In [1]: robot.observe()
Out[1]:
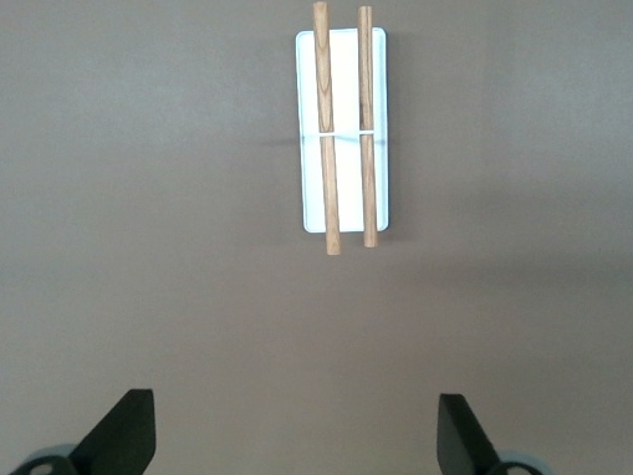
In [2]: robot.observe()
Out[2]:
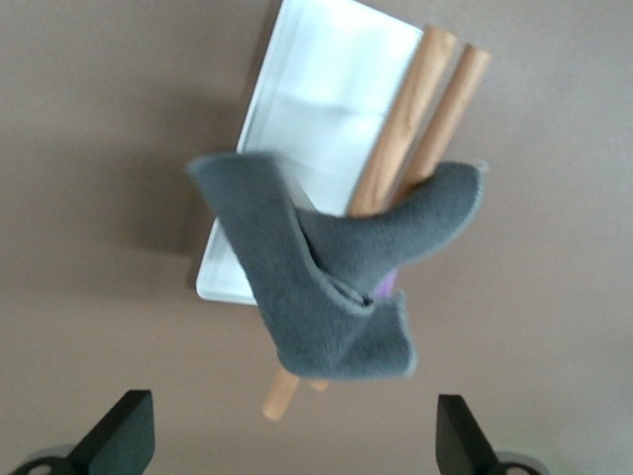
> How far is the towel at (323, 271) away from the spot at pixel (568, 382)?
About 556 mm
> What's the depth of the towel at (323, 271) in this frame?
About 250 mm
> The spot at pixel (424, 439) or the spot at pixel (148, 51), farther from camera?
The spot at pixel (424, 439)
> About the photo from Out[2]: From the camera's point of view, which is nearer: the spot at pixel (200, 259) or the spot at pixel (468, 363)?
The spot at pixel (200, 259)
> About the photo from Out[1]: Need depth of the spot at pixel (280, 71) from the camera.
About 582 mm
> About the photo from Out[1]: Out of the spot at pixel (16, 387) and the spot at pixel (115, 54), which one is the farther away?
The spot at pixel (16, 387)
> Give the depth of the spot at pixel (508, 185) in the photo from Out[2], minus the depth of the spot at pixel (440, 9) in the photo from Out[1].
-122 mm
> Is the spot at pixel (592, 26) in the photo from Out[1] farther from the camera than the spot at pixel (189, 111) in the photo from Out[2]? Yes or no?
Yes
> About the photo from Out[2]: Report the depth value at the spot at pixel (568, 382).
About 649 mm
